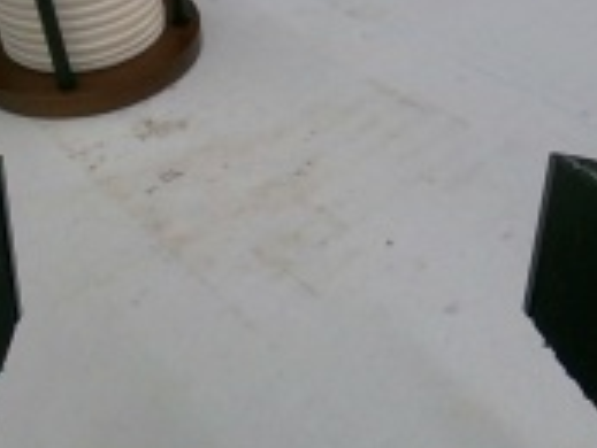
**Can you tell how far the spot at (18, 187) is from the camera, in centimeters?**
26.8 centimeters

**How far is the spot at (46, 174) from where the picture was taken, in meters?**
0.274 meters

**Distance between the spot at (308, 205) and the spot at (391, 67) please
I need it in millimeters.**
95 millimeters

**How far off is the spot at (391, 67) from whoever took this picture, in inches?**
12.8 inches

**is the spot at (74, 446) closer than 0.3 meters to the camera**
Yes

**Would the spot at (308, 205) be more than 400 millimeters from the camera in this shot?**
No

